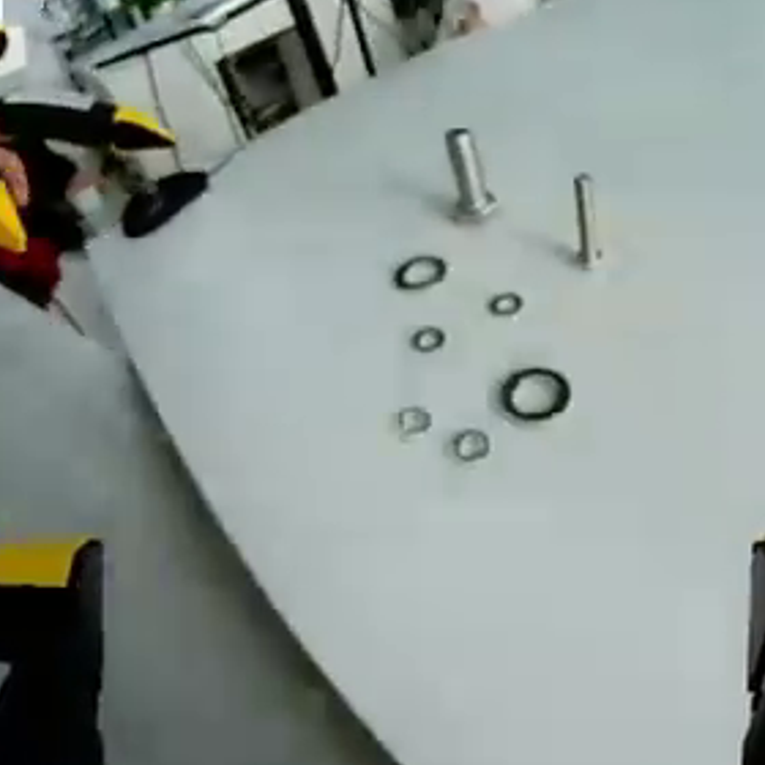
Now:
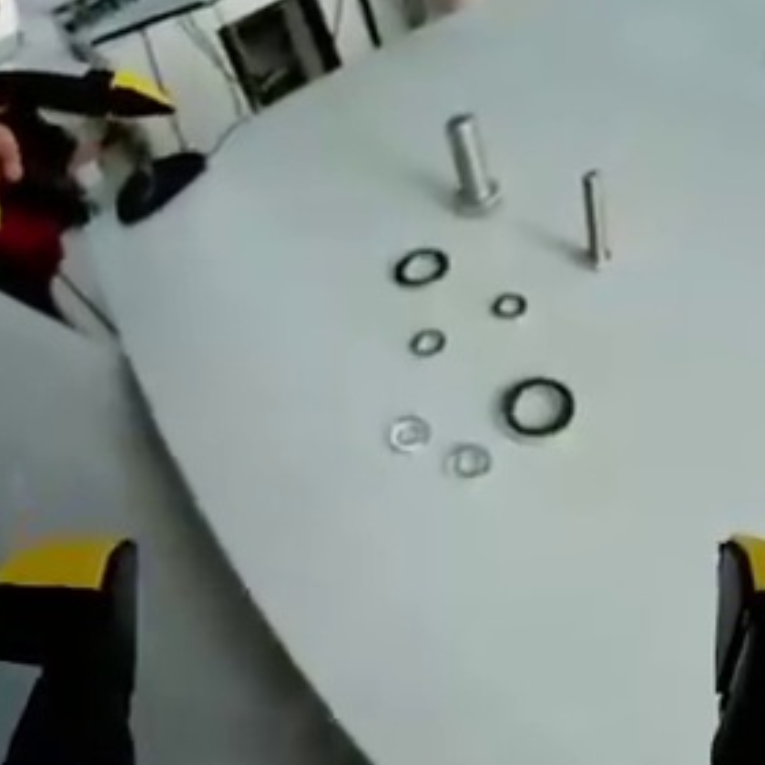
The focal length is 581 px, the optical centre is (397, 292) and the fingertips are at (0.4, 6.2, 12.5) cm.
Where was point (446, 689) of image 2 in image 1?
[458, 671]
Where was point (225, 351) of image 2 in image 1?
[230, 353]
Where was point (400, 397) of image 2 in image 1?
[401, 389]
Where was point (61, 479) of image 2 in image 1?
[68, 479]
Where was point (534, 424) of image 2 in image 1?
[531, 410]
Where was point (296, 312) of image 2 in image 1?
[299, 316]
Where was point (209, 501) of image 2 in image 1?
[215, 496]
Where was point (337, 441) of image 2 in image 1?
[340, 432]
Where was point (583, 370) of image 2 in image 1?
[577, 362]
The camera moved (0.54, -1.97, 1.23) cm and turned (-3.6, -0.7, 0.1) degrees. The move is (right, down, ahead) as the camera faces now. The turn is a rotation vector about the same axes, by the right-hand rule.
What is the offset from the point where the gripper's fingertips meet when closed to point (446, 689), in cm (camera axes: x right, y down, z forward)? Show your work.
In image 1: (458, 671)
Lens distortion: too large to triangulate
Depth ~ 17.7 cm
Right of the camera ~ 1.8 cm
Down from the camera ~ 14.6 cm
Offset = (right, down, depth) - fingertips = (1.8, 14.6, 17.7) - (0.4, 6.2, 12.5) = (1.4, 8.4, 5.2) cm
If I closed now, would that point be between the fingertips? no
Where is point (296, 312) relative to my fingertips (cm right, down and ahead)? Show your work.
In image 1: (299, 316)
Lens distortion: small
With the camera's turn undone = (299, 316) rotated by (3.6, 0.7, -0.1) degrees = (306, 280)
Shift in y = 280 - 312 = -32 px
Pixels from centre = 280 - 292 = -12 px
Depth = (focal length * move down - pixels from centre * move ahead) / shift = (581 * (-1.97) - (-12) * 1.23) / (-32) = (-1144.57 - (-14.76)) / (-32) = -1129.81 / (-32) = 35.3 cm
Right of the camera = (x - centre x) * depth / focal length = (296 - 397) * 35.3 / 581 = -6.1 cm
Down from the camera = (y - centre y) * depth / focal length = (312 - 292) * 35.3 / 581 = 1.2 cm
Offset = (right, down, depth) - fingertips = (-6.1, 1.2, 35.3) - (0.4, 6.2, 12.5) = (-6.5, -5.0, 22.8) cm
If I closed now, would that point be between the fingertips? no
